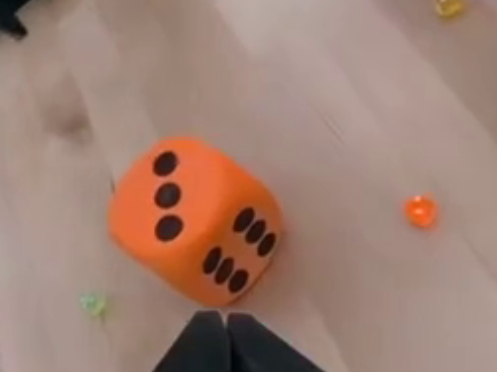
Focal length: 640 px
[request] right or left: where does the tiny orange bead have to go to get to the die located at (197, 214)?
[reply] left
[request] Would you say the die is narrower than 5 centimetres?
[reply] no
